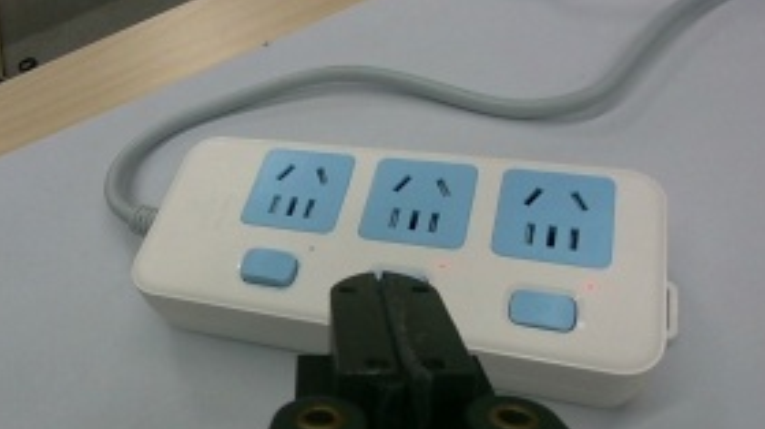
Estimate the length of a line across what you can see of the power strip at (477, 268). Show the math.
Actual size ≈ 16.5 cm
Edges: (156, 222), (672, 296)
Size in pixels = √((672 - 156)² + (296 - 222)²) = 521 px
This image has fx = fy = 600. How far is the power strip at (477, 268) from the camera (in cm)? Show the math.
Distance from the camera = focal length · actual size / size in pixels = 600 · 16.5 / 521 = 19.0 cm
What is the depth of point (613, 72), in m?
0.232
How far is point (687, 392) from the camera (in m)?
0.176
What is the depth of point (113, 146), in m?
0.281
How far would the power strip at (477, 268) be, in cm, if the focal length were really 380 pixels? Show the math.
Distance from the camera = focal length · actual size / size in pixels = 380 · 16.5 / 521 = 12.0 cm
